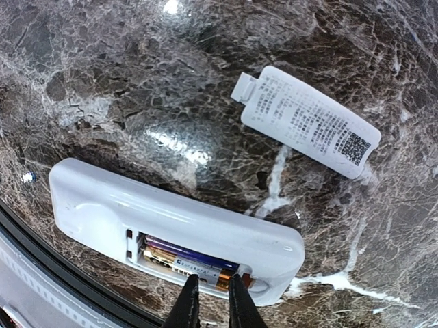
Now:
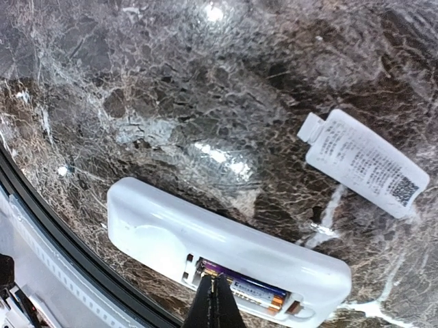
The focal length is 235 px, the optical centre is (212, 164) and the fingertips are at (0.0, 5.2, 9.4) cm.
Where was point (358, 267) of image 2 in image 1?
[317, 236]
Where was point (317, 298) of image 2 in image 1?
[267, 268]
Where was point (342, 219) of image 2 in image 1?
[290, 183]
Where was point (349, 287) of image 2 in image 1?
[303, 255]
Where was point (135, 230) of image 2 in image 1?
[75, 210]
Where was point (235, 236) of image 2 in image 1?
[171, 206]
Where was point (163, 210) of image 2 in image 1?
[99, 185]
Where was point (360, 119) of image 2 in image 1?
[297, 75]
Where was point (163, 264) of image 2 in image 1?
[107, 245]
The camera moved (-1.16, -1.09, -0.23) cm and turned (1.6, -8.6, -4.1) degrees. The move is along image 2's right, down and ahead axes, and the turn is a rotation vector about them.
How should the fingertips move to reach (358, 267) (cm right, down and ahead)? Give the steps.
In image 1: (317, 236)
Lens distortion: too large to triangulate
Depth ≈ 9.5 cm
Right of the camera ≈ 7.4 cm
Down from the camera ≈ 5.2 cm
From the fingertips = (right, down, depth) − fingertips = (7.4, 5.2, 9.5) − (0.0, 5.2, 9.4) = (7.4, 0.0, 0.1) cm
Would closing now pinch that exact spot? no
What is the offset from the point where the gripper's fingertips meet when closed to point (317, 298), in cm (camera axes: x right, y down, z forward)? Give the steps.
In image 1: (267, 268)
Lens distortion: too large to triangulate
Depth ≈ 8.4 cm
Right of the camera ≈ 4.6 cm
Down from the camera ≈ 5.9 cm
From the fingertips = (right, down, depth) − fingertips = (4.6, 5.9, 8.4) − (0.0, 5.2, 9.4) = (4.6, 0.7, -1.0) cm
Would closing now pinch that exact spot? maybe
